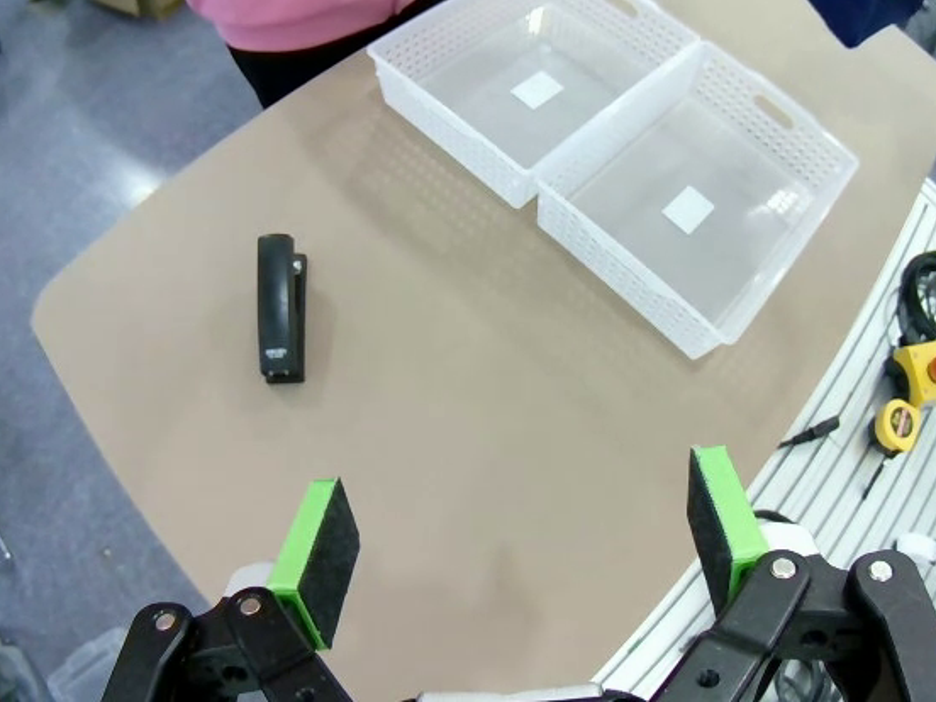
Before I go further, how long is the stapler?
about 120 mm
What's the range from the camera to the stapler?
about 471 mm
